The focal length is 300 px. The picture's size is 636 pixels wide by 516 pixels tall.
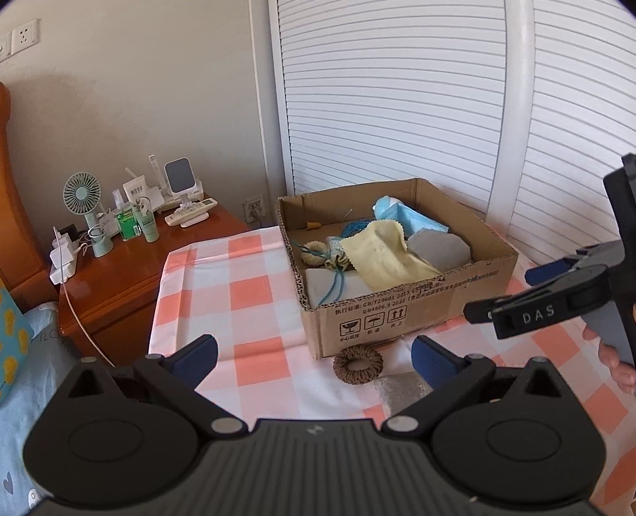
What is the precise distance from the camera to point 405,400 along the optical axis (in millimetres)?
227

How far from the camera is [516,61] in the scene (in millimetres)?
317

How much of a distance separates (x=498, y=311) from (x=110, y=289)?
0.624 metres

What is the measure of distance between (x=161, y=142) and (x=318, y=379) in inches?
32.89

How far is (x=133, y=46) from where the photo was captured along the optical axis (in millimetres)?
563

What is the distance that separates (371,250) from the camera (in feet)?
1.187

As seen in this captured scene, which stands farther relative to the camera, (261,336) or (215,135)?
(215,135)

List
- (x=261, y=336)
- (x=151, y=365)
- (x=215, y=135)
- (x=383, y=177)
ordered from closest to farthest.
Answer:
(x=151, y=365) → (x=261, y=336) → (x=383, y=177) → (x=215, y=135)

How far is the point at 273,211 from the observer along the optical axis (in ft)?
3.824

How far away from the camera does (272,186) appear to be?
1.098 m

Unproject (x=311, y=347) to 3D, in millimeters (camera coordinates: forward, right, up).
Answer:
(286, -6, -89)

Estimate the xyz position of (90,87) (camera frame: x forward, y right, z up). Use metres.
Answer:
(0.541, -0.627, 0.483)

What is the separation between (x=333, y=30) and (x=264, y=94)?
36.5 centimetres

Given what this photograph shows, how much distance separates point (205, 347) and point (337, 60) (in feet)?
2.558

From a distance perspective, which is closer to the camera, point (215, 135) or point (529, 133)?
point (529, 133)

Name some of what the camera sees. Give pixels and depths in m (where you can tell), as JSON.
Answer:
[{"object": "teal cord", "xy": [339, 272]}, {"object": "checked desk", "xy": [254, 295], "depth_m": 0.384}]

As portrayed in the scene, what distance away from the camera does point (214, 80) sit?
0.783m

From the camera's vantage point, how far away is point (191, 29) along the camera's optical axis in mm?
645
